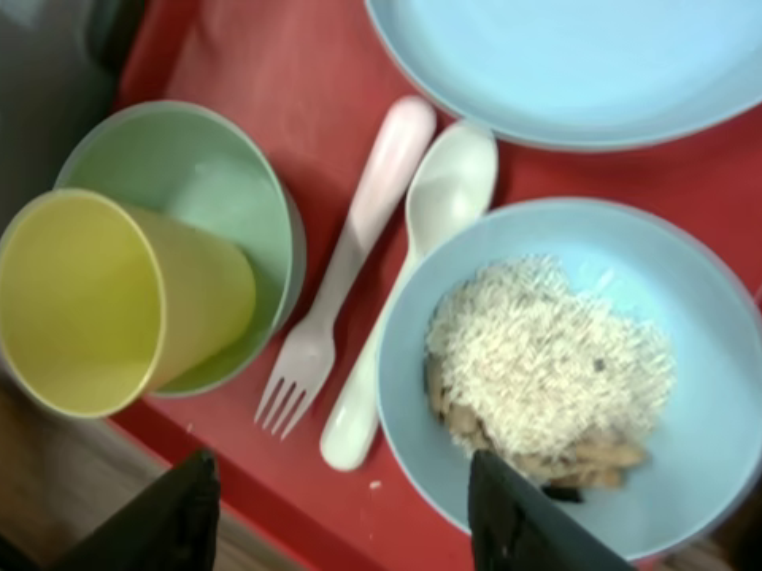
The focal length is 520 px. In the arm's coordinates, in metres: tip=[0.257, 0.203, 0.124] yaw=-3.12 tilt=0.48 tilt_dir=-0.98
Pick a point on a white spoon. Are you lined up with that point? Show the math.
White spoon: pixel (451, 187)
Spot straight below the gripper: (423, 363)
Error right in the image ≈ 0.010 m
Error up in the image ≈ 0.071 m
Image right, in the arm's axes = (cos(yaw), sin(yaw)) = (cos(-3.12), sin(-3.12)) = (-1.000, -0.022)
Image up, in the arm's axes = (-sin(yaw), cos(yaw)) = (0.022, -1.000)
Move = error right × image right + error up × image up = 0.010 × (-1.000, -0.022) + 0.071 × (0.022, -1.000) = (-0.008, -0.071) m
New position = tip + move = (0.257, 0.203) + (-0.008, -0.071) = (0.249, 0.132) m
Length of the move = √((-0.008)² + (-0.071)²) = 0.071 m
Lined up (within 0.02 m)? 0.071 ≥ 0.02, so no
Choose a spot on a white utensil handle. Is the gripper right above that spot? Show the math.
White utensil handle: pixel (408, 124)
Spot straight below the gripper: (423, 363)
Error right in the image ≈ -0.008 m
Error up in the image ≈ 0.098 m
Image right, in the arm's axes = (cos(yaw), sin(yaw)) = (cos(-3.12), sin(-3.12)) = (-1.000, -0.022)
Image up, in the arm's axes = (-sin(yaw), cos(yaw)) = (0.022, -1.000)
Move = error right × image right + error up × image up = -0.008 × (-1.000, -0.022) + 0.098 × (0.022, -1.000) = (0.010, -0.098) m
New position = tip + move = (0.257, 0.203) + (0.010, -0.098) = (0.267, 0.105) m
Length of the move = √(0.010² + (-0.098)²) = 0.099 m
Lined up (within 0.02 m)? 0.099 ≥ 0.02, so no
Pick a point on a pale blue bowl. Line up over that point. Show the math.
Pale blue bowl: pixel (673, 286)
Spot straight below the gripper: (423, 363)
Error right in the image ≈ 0.084 m
Error up in the image ≈ 0.033 m
Image right, in the arm's axes = (cos(yaw), sin(yaw)) = (cos(-3.12), sin(-3.12)) = (-1.000, -0.022)
Image up, in the arm's axes = (-sin(yaw), cos(yaw)) = (0.022, -1.000)
Move = error right × image right + error up × image up = 0.084 × (-1.000, -0.022) + 0.033 × (0.022, -1.000) = (-0.083, -0.035) m
New position = tip + move = (0.257, 0.203) + (-0.083, -0.035) = (0.174, 0.168) m
Length of the move = √((-0.083)² + (-0.035)²) = 0.090 m
Already lined up (within 0.02 m)? 0.090 ≥ 0.02, so no
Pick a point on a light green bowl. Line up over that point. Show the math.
Light green bowl: pixel (169, 159)
Spot straight below the gripper: (423, 363)
Error right in the image ≈ -0.116 m
Error up in the image ≈ 0.088 m
Image right, in the arm's axes = (cos(yaw), sin(yaw)) = (cos(-3.12), sin(-3.12)) = (-1.000, -0.022)
Image up, in the arm's axes = (-sin(yaw), cos(yaw)) = (0.022, -1.000)
Move = error right × image right + error up × image up = -0.116 × (-1.000, -0.022) + 0.088 × (0.022, -1.000) = (0.118, -0.085) m
New position = tip + move = (0.257, 0.203) + (0.118, -0.085) = (0.375, 0.118) m
Length of the move = √(0.118² + (-0.085)²) = 0.145 m
Already lined up (within 0.02 m)? 0.145 ≥ 0.02, so no
